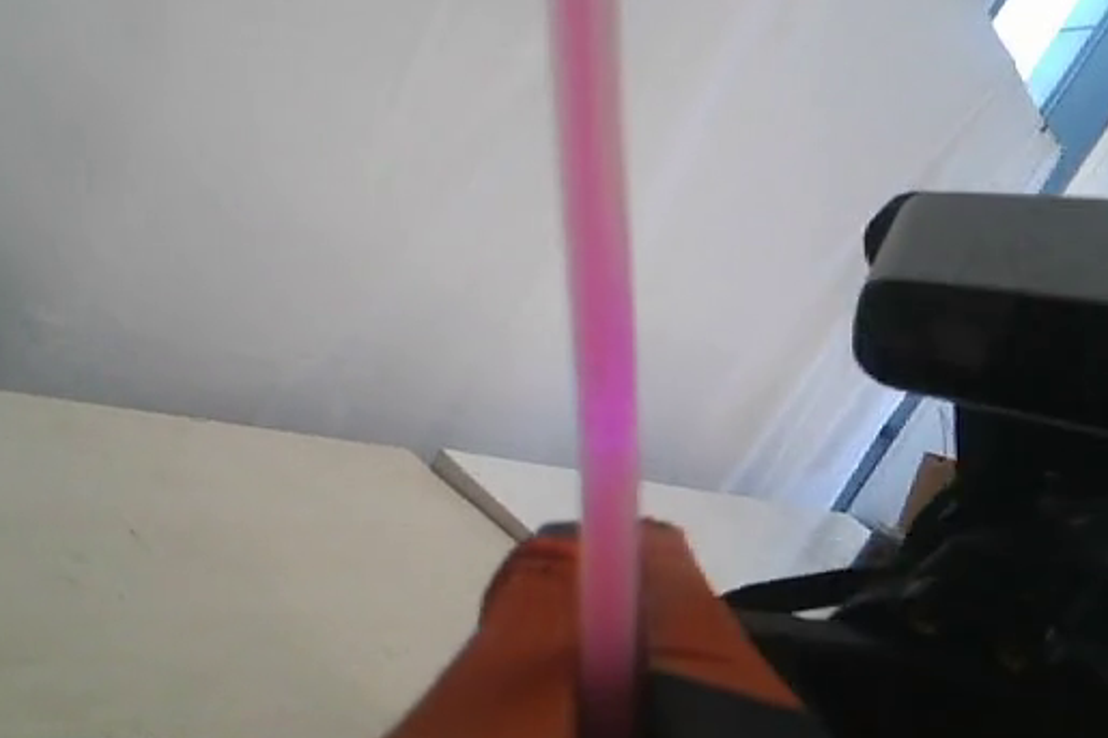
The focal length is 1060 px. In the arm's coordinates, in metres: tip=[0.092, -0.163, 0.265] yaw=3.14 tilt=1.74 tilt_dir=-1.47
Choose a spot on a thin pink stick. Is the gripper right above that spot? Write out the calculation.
Thin pink stick: at (599, 579)
Going straight down, the gripper lands: below the picture
Offset right in the picture ≈ -0.008 m
Offset up in the picture ≈ -0.025 m (measured parallel to the ground, though from here the point appears above the landing spot)
Picture right, in the arm's axes = (cos(yaw), sin(yaw)) = (cos(3.14), sin(3.14)) = (-1.000, 0.002)
Picture up, in the arm's axes = (-sin(yaw), cos(yaw)) = (-0.002, -1.000)
Move = offset right × picture right + offset up × picture up = -0.008 × (-1.000, 0.002) + (-0.025) × (-0.002, -1.000) = (0.008, 0.025) m
Target = tip + move = (0.092, -0.163) + (0.008, 0.025) = (0.100, -0.138) m
Length of the move = √(0.008² + 0.025²) = 0.026 m
Lined up (within 0.02 m)? 0.026 ≥ 0.02, so no
